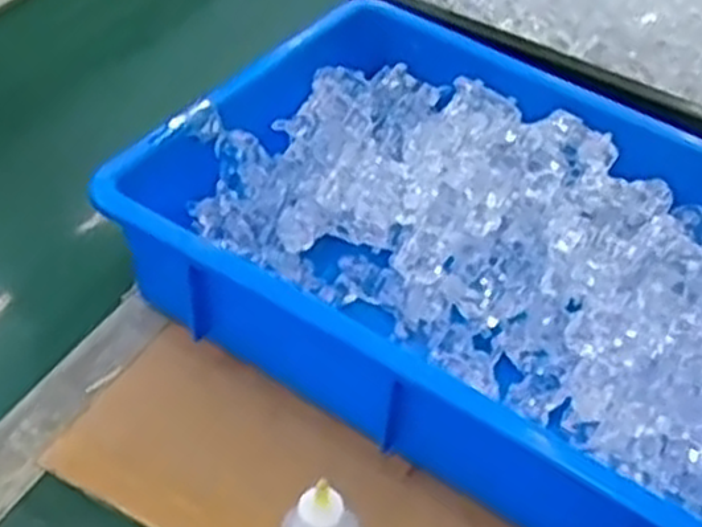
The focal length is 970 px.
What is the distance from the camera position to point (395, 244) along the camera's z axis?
1.952 ft

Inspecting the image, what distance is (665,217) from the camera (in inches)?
22.87

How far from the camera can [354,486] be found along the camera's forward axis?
51.4 cm

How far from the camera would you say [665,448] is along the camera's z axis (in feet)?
1.577

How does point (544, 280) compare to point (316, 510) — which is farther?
point (544, 280)

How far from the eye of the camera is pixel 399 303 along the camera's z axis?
1.917 ft

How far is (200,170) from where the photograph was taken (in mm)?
597

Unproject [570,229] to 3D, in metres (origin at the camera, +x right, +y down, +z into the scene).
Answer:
(0.130, -0.020, 0.566)

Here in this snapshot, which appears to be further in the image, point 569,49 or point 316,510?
point 569,49

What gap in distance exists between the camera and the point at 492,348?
0.565m

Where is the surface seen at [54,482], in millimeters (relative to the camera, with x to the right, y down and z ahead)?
(-151, 112, 514)

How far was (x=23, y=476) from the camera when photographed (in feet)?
1.693

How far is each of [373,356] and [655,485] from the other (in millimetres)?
156

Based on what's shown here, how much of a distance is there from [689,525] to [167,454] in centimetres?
27.1

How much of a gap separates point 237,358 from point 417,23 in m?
0.270

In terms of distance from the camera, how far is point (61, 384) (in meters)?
0.553

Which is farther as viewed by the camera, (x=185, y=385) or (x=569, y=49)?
(x=569, y=49)

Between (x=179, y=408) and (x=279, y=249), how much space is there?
11.4 cm

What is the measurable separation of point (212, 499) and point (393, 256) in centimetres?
18.0

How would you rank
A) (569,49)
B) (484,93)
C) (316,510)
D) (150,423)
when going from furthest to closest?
1. (569,49)
2. (484,93)
3. (150,423)
4. (316,510)

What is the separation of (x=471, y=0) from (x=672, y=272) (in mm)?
282

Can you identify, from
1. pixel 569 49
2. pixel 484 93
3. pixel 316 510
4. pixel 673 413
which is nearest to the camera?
pixel 316 510

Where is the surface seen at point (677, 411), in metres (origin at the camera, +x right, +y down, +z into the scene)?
(0.168, 0.076, 0.490)
